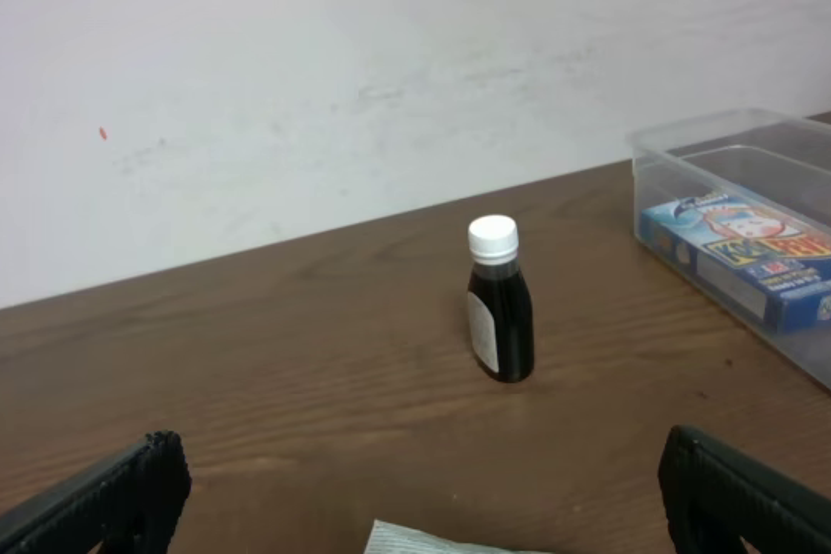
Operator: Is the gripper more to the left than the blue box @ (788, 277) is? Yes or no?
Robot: Yes.
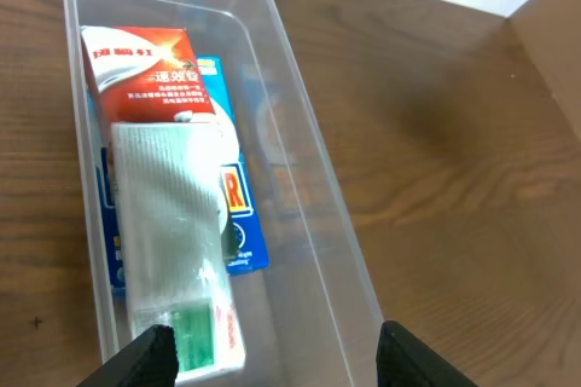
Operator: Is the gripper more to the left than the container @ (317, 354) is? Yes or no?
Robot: Yes.
